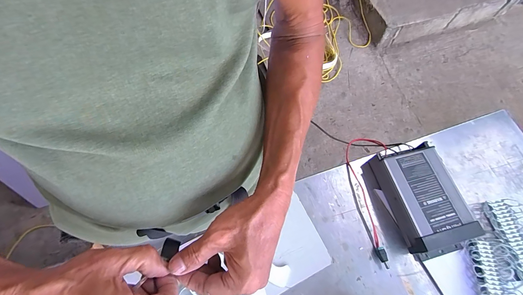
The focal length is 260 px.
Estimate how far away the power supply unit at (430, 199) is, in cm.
46.1
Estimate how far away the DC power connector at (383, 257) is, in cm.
43.7
